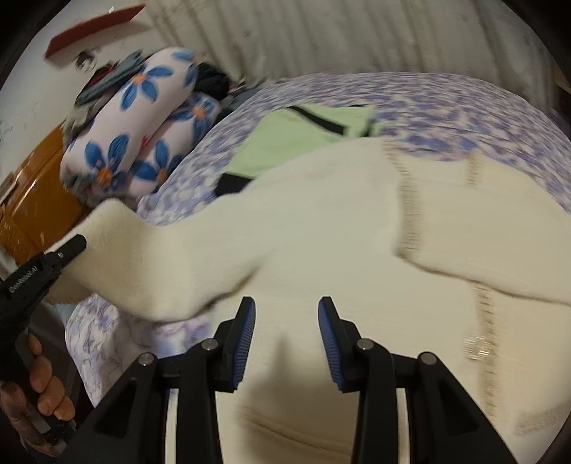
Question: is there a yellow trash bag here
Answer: no

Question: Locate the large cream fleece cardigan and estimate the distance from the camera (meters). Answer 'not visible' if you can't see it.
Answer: (321, 221), 0.261 metres

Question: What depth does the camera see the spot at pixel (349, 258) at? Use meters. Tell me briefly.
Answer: 0.222 metres or so.

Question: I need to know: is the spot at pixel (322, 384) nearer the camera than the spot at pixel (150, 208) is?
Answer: yes

